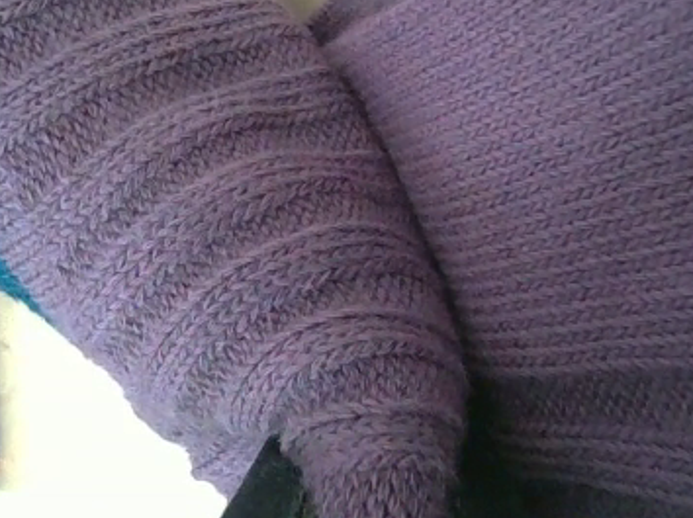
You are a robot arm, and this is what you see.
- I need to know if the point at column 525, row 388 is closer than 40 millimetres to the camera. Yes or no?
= No
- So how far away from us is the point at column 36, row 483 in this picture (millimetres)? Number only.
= 301
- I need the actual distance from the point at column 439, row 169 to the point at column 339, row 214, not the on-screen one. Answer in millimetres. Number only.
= 15
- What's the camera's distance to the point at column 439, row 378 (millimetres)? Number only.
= 84
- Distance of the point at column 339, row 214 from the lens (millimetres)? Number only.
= 88
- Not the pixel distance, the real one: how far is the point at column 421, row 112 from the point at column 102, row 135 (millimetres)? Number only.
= 37
